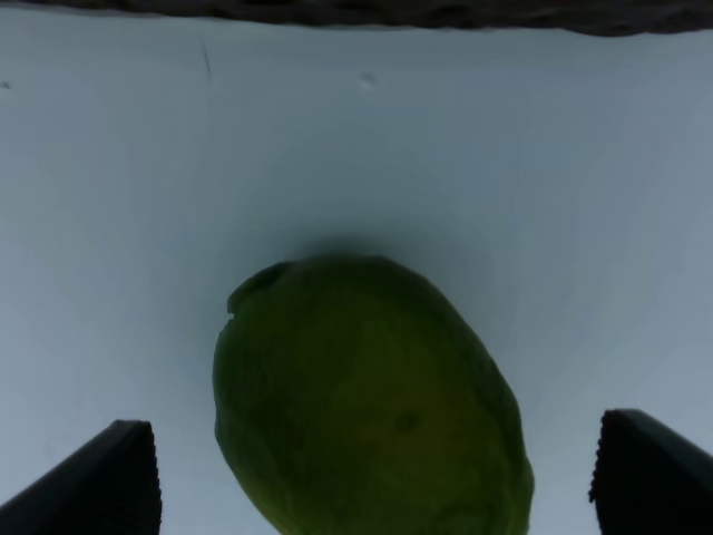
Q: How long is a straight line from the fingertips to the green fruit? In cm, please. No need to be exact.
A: 1
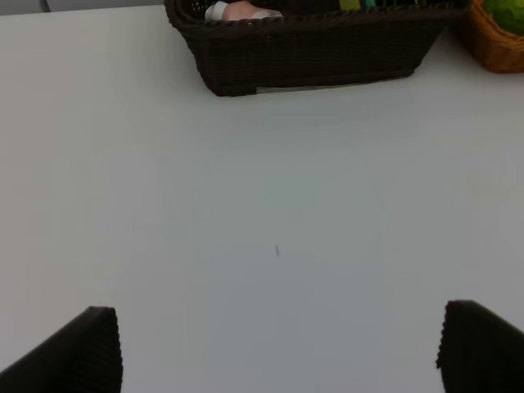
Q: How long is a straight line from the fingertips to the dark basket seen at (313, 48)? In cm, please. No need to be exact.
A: 39
